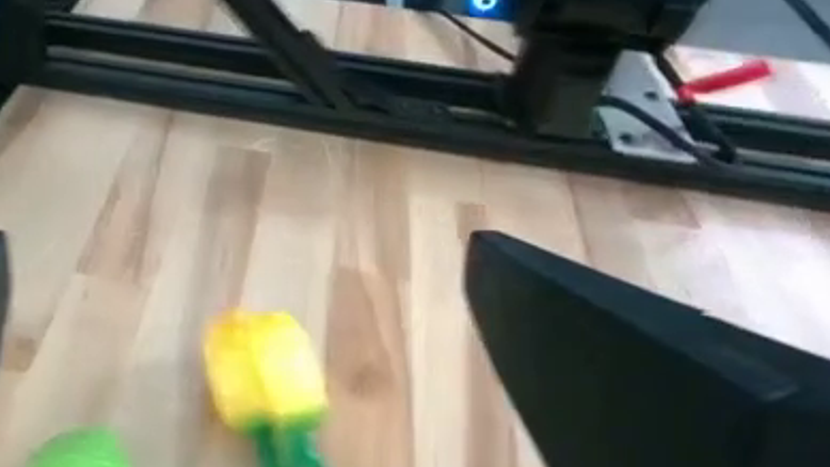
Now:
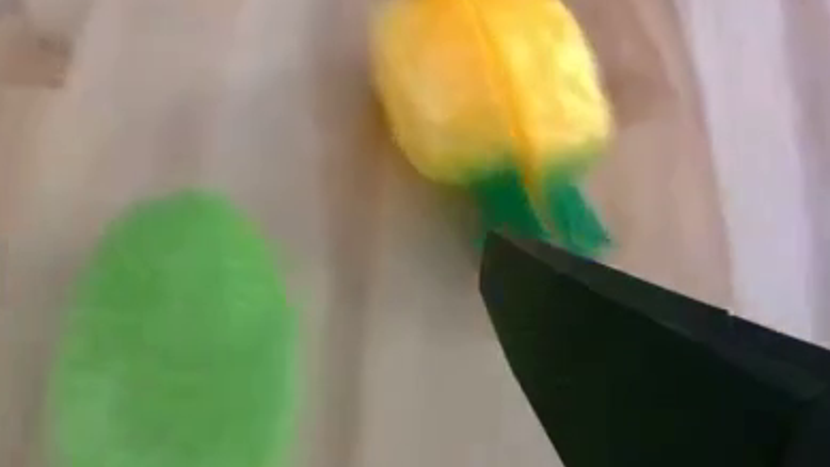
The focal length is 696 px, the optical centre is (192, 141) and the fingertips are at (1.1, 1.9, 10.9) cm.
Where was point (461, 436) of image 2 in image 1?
out of view
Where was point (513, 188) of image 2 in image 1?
[269, 436]
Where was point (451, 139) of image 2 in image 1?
[234, 406]
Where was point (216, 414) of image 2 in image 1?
out of view
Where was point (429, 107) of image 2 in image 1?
[223, 387]
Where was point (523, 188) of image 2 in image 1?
[273, 436]
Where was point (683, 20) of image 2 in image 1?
[407, 337]
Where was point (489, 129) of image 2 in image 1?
[253, 400]
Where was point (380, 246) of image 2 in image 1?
out of view
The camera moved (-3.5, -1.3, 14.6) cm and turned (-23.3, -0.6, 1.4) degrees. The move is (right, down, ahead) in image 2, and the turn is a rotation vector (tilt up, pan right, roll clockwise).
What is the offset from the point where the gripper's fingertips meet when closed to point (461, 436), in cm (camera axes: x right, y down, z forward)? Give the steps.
Same point in image 1: out of view, so can't triangulate
Depth by eye ≈ 15.1 cm
Right of the camera = (x - centre x) * depth / focal length = (461 - 192) * 15.1 / 696 = 5.8 cm
Down from the camera = (y - centre y) * depth / focal length = (436 - 141) * 15.1 / 696 = 6.4 cm
From the fingertips = (right, down, depth) - fingertips = (5.8, 6.4, 15.1) - (1.1, 1.9, 10.9) = (4.7, 4.5, 4.2) cm
Would the fingertips close on that exact spot? no
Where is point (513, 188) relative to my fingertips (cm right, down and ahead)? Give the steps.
Same point in image 1: (269, 436)
Lens distortion: small
With the camera's turn undone = (269, 436) rotated by (23.3, 0.6, -1.4) degrees = (273, 135)
Disparity in x = 273 - 513 = -240 px
Pixels from centre = 273 - 192 = 81 px
Depth = (focal length * move right - pixels from centre * move ahead) / disparity = (696 * (-3.5) - 81 * 14.6) / (-240) = (-2436 - 1182.6) / (-240) = -3618.6 / (-240) = 15.1 cm
Right of the camera = (x - centre x) * depth / focal length = (513 - 192) * 15.1 / 696 = 7.0 cm
Down from the camera = (y - centre y) * depth / focal length = (188 - 141) * 15.1 / 696 = 1.0 cm
From the fingertips = (right, down, depth) - fingertips = (7.0, 1.0, 15.1) - (1.1, 1.9, 10.9) = (5.9, -0.9, 4.2) cm
Would the fingertips close on that exact spot? no
